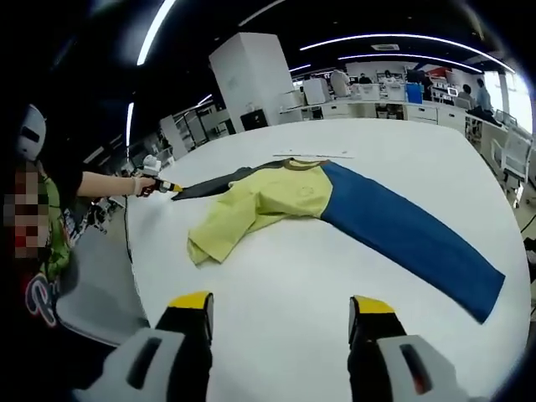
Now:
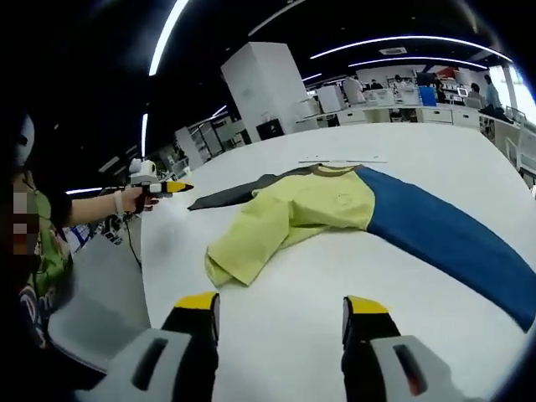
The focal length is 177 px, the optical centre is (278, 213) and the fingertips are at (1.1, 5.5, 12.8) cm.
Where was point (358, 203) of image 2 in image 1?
[317, 195]
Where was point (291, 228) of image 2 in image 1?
[258, 215]
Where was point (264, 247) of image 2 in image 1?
[234, 232]
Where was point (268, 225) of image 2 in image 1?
[239, 214]
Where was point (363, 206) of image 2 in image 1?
[320, 198]
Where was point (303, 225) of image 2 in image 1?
[267, 213]
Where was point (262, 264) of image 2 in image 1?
[233, 245]
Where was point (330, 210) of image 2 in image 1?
[291, 201]
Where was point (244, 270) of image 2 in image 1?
[218, 250]
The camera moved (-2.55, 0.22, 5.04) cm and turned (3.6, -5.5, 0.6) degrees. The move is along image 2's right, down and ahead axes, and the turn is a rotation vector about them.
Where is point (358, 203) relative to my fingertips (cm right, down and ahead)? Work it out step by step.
In image 1: (317, 195)
Lens distortion: too large to triangulate
Estimated depth ≈ 25.7 cm
Right of the camera ≈ 12.6 cm
Down from the camera ≈ -1.5 cm
From the fingertips = (right, down, depth) − fingertips = (12.6, -1.5, 25.7) − (1.1, 5.5, 12.8) = (11.5, -7.0, 12.9) cm
Would closing now pinch that exact spot? no
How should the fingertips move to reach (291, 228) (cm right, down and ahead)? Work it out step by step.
In image 1: (258, 215)
Lens distortion: small
With the camera's turn undone = (258, 215) rotated by (-3.6, 5.5, -0.6) degrees = (275, 226)
Disparity in x = 275 − 291 = -16 px
Pixels from centre = 275 − 278 = -3 px
Depth = (focal length × move right − pixels from centre × move ahead) ÷ disparity = (177 × (-2.55) − (-3) × 5.04) ÷ (-16) = (-451.35 − (-15.12)) ÷ (-16) = -436.23 ÷ (-16) = 27.3 cm
Right of the camera = (x − centre x) × depth ÷ focal length = (291 − 278) × 27.3 ÷ 177 = 2.0 cm
Down from the camera = (y − centre y) × depth ÷ focal length = (228 − 213) × 27.3 ÷ 177 = 2.3 cm
From the fingertips = (right, down, depth) − fingertips = (2.0, 2.3, 27.3) − (1.1, 5.5, 12.8) = (0.9, -3.2, 14.5) cm
Would closing now pinch that exact spot? no
